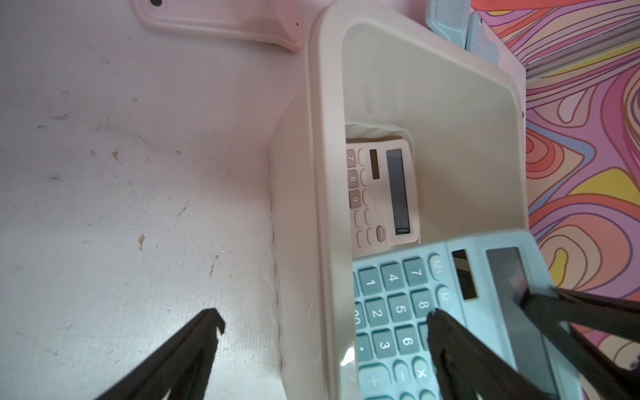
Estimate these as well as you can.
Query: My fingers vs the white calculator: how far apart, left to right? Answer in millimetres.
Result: 68 mm to the right
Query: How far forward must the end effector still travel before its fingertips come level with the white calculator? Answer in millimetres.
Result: 177 mm
